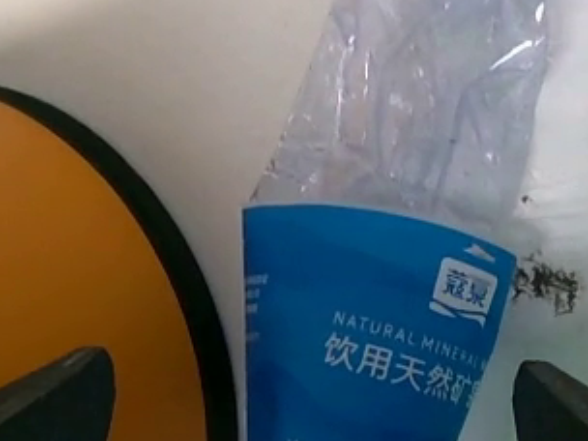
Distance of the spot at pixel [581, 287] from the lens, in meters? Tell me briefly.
Estimated at 0.201 metres.
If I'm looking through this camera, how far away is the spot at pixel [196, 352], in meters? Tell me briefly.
Estimated at 0.231 metres.
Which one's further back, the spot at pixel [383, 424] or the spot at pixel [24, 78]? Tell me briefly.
The farther one is the spot at pixel [24, 78].
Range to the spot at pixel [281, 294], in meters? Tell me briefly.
About 0.171 metres from the camera.
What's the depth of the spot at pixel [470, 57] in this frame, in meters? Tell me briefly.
Maybe 0.205 metres.
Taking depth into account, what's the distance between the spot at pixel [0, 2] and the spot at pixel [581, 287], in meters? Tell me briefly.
About 0.213 metres apart.
